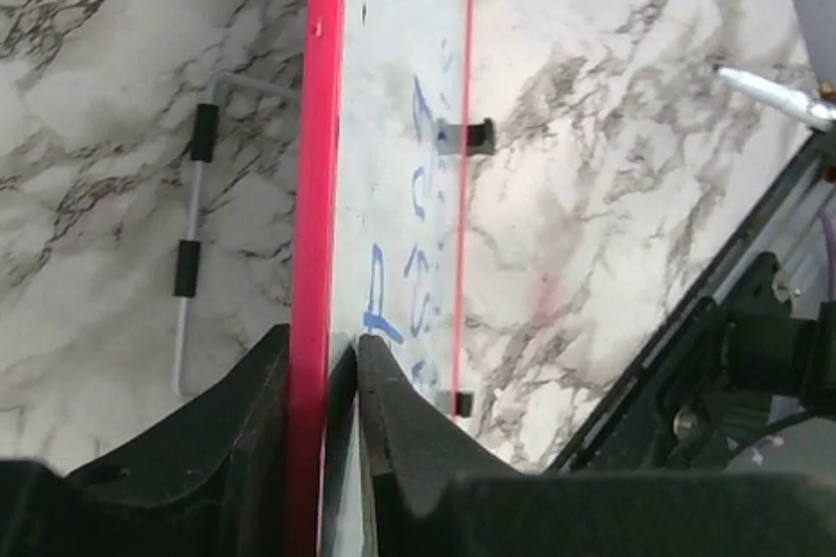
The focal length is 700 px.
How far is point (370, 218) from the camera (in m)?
0.16
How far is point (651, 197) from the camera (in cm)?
52.3
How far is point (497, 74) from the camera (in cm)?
43.3
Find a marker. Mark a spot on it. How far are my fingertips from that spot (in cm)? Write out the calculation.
Where the fingertips would meet: pixel (323, 352), depth ≈ 14.9 cm
Marker: pixel (802, 108), depth ≈ 26.8 cm
Ahead = object depth − fingertip depth = 26.8 − 14.9 = 11.9 cm
Right of the fingertips ≈ 18.0 cm
Down from the fingertips ≈ -7.9 cm
Total distance = √(ahead² + right² + down²) = √(11.9² + 18.0² + (-7.9)²) = 23.0 cm
